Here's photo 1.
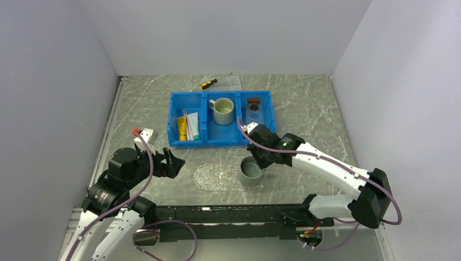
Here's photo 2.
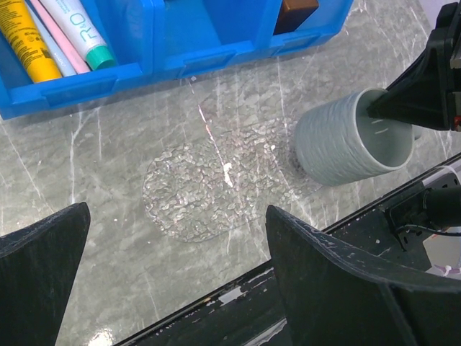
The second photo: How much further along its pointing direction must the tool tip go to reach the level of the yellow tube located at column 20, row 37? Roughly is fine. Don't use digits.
Twenty-two centimetres
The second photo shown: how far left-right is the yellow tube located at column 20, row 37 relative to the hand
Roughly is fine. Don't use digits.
Seventeen centimetres to the left
